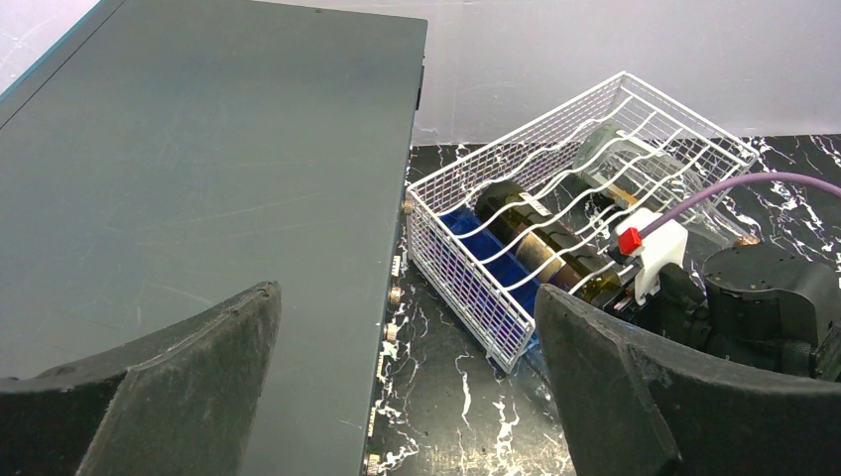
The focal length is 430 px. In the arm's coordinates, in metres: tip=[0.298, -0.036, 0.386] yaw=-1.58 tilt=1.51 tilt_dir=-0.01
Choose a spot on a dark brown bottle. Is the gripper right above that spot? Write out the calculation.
Dark brown bottle: at (547, 238)
Where the gripper would land: (408, 367)
Gap right in the image ≈ 0.165 m
Gap up in the image ≈ 0.233 m
Image right, in the arm's axes = (cos(yaw), sin(yaw)) = (cos(-1.58), sin(-1.58)) = (-0.009, -1.000)
Image up, in the arm's axes = (-sin(yaw), cos(yaw)) = (1.000, -0.009)
Move = gap right × image right + gap up × image up = 0.165 × (-0.009, -1.000) + 0.233 × (1.000, -0.009) = (0.232, -0.167) m
Target = tip + move = (0.298, -0.036) + (0.232, -0.167) = (0.530, -0.203) m
Distance to move = √(0.232² + (-0.167)²) = 0.286 m
Lined up (within 0.02 m)? 0.286 ≥ 0.02, so no
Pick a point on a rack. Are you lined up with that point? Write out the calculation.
Rack: at (530, 158)
Where the gripper would land: (408, 367)
Gap right in the image ≈ 0.150 m
Gap up in the image ≈ 0.326 m
Image right, in the arm's axes = (cos(yaw), sin(yaw)) = (cos(-1.58), sin(-1.58)) = (-0.009, -1.000)
Image up, in the arm's axes = (-sin(yaw), cos(yaw)) = (1.000, -0.009)
Move = gap right × image right + gap up × image up = 0.150 × (-0.009, -1.000) + 0.326 × (1.000, -0.009) = (0.325, -0.153) m
Target = tip + move = (0.298, -0.036) + (0.325, -0.153) = (0.623, -0.189) m
Distance to move = √(0.325² + (-0.153)²) = 0.359 m
Lined up (within 0.02 m)? 0.359 ≥ 0.02, so no
